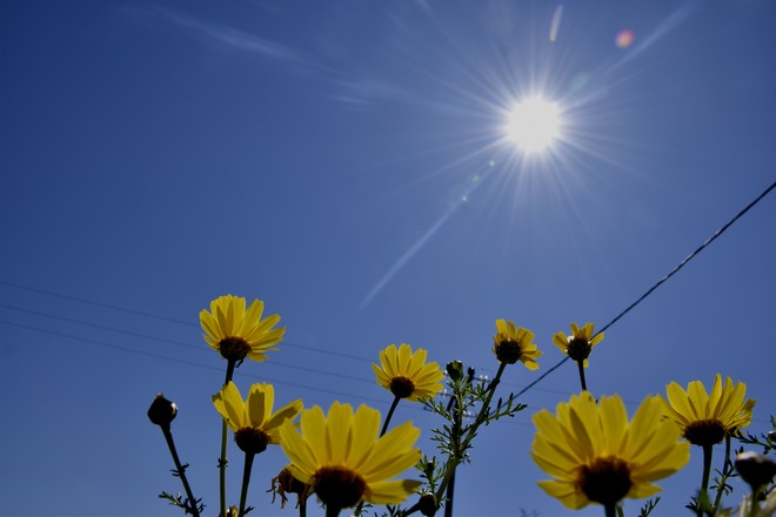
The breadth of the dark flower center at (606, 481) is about 1.5 cm.
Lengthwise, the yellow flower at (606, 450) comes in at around 4.6 cm.
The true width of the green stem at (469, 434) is 0.3 cm.
